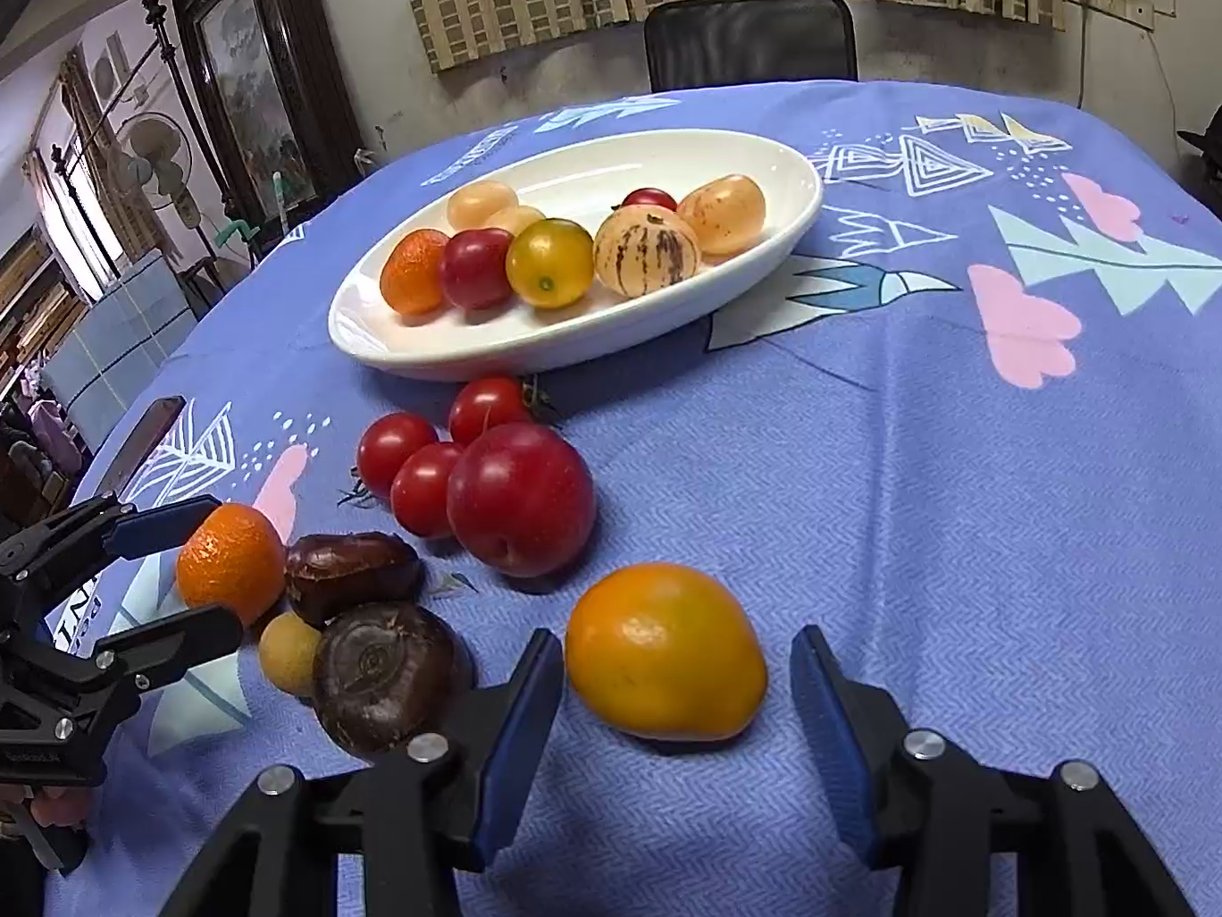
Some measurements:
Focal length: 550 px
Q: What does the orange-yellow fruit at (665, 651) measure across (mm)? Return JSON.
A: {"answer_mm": 39}
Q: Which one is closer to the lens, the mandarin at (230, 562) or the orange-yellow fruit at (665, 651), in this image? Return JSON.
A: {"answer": "orange-yellow fruit"}
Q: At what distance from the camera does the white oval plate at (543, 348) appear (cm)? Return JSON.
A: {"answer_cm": 16.4}
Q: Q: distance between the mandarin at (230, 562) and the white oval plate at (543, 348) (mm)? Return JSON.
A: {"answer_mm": 129}
